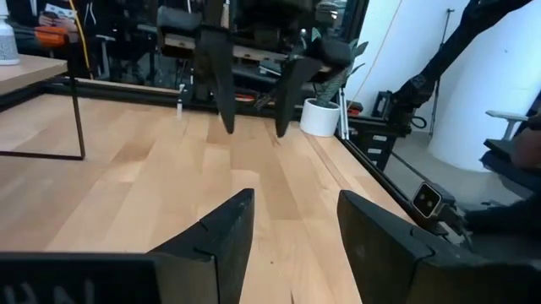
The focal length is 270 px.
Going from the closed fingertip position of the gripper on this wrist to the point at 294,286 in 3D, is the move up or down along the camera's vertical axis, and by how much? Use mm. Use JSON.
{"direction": "down", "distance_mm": 114}

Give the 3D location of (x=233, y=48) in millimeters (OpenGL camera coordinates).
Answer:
(-36, 99, -253)

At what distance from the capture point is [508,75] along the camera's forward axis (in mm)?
2280

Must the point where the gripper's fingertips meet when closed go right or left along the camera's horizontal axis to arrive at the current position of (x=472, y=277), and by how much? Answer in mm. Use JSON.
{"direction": "right", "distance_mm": 23}

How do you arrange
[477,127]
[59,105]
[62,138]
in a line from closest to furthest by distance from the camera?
1. [62,138]
2. [59,105]
3. [477,127]

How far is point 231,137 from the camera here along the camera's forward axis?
1.962 feet

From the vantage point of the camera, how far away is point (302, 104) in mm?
881

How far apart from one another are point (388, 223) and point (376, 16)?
3.21m

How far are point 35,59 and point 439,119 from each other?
3.15 meters

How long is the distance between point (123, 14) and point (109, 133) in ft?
8.18

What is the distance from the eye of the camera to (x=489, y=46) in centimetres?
236.0

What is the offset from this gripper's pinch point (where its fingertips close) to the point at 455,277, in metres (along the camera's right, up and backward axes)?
(0.022, -0.003, 0.062)

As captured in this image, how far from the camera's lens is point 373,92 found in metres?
3.12

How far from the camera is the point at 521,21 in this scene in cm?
218.2

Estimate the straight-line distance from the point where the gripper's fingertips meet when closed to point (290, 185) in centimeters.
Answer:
34.8

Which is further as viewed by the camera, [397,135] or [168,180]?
[397,135]

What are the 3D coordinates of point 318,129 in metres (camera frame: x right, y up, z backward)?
(0.116, 0.066, -0.700)

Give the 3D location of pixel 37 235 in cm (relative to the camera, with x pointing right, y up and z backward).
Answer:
(-24.0, -8.1, -27.6)

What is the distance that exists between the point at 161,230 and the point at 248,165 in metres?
0.21

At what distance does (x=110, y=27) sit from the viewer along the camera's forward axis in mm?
2428

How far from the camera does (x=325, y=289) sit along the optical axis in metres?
0.28

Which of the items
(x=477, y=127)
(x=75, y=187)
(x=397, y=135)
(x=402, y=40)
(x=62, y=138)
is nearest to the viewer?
(x=75, y=187)

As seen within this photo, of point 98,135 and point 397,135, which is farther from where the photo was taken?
point 397,135

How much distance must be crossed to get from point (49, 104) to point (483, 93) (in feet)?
10.00

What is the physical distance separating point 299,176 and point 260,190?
0.09 meters

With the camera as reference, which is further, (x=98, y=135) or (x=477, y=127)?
(x=477, y=127)

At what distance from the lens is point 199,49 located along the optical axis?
9.18 inches
